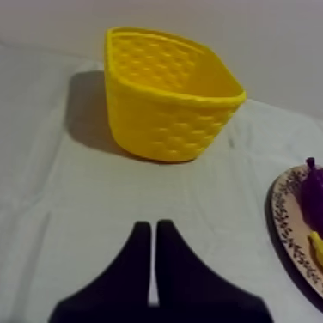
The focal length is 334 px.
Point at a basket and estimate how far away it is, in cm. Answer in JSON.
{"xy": [168, 95], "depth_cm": 37.5}
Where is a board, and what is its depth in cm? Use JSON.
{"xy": [285, 225], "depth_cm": 40.6}
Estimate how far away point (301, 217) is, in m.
0.429
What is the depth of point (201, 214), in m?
0.401
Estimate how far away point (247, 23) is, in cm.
61.0
